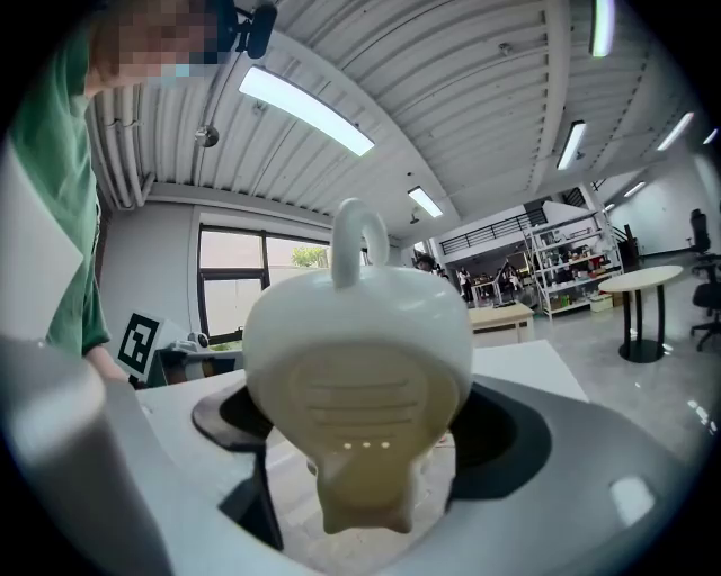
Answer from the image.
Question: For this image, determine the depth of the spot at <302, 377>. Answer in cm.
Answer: 9.9 cm, roughly.

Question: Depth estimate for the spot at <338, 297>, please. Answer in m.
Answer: Maybe 0.101 m.

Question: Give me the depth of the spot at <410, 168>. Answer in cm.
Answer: Roughly 207.6 cm from the viewpoint.

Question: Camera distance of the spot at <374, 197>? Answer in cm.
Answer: Looks like 267.4 cm.

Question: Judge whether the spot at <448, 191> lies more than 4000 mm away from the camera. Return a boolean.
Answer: False

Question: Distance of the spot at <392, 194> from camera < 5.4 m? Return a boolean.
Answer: True

